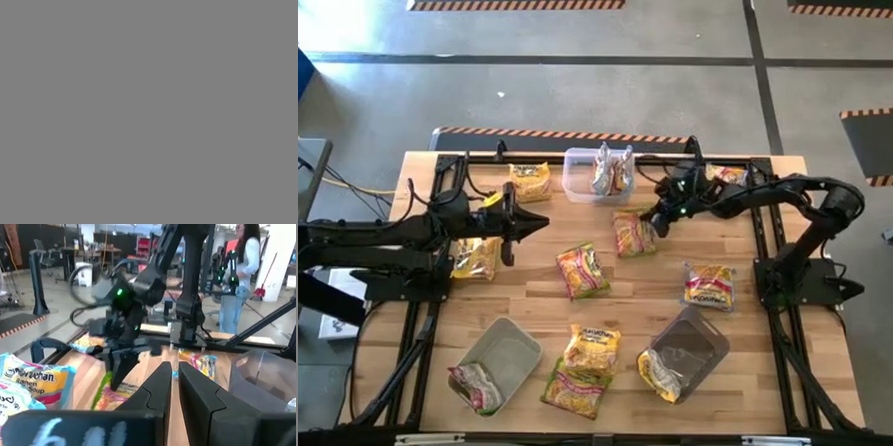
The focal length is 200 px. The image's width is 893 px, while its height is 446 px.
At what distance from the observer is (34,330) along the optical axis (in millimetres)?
2864

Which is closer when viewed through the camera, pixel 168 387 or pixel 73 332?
pixel 168 387

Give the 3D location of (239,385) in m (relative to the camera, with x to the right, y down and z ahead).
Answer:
(0.208, 0.115, 0.440)

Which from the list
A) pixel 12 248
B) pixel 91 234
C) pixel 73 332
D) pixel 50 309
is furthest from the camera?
pixel 91 234

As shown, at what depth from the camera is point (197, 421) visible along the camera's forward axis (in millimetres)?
72

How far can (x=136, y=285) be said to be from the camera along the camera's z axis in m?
0.453

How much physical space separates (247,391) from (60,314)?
3.596 meters

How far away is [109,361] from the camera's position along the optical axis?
414 mm

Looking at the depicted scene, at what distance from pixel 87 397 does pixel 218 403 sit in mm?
420

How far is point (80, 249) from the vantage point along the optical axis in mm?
5305

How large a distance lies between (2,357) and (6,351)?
2372 mm

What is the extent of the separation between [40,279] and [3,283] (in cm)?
168.1

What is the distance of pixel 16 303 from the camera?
12.214ft

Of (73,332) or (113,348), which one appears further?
(73,332)

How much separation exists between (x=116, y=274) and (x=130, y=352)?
160mm

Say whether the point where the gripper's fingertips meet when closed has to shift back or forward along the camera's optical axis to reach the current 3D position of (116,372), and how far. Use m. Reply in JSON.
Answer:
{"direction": "forward", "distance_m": 0.293}

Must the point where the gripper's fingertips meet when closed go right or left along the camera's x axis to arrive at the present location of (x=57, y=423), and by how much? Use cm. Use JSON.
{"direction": "left", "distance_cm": 3.2}

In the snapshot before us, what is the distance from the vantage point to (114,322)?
0.401 meters

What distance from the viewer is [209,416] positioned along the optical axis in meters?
0.060

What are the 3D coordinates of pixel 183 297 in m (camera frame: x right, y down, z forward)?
(0.113, -0.120, 0.630)

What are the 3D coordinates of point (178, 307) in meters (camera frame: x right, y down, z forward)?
(0.100, -0.092, 0.651)

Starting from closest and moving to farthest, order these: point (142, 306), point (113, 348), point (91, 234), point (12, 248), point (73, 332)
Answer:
point (113, 348) < point (142, 306) < point (73, 332) < point (12, 248) < point (91, 234)

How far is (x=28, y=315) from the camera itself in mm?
3352

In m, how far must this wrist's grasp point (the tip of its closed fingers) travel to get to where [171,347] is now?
0.566

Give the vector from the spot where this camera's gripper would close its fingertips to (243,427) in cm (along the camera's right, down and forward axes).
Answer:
(0.5, 0.0, -6.7)

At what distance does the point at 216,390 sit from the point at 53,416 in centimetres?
5.5

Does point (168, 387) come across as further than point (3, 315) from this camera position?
No
